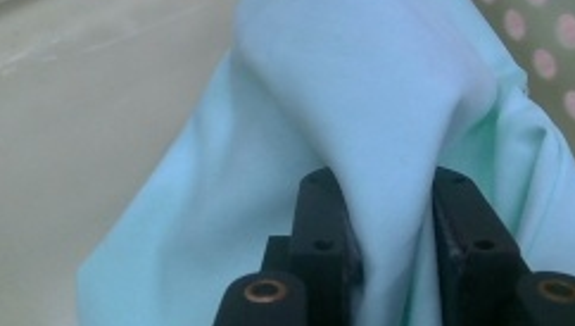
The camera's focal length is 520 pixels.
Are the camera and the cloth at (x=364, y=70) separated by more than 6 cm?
Yes.

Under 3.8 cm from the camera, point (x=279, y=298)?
No.

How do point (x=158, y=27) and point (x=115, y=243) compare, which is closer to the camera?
Point (x=115, y=243) is closest.

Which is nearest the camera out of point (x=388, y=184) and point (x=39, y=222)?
Looks like point (x=388, y=184).

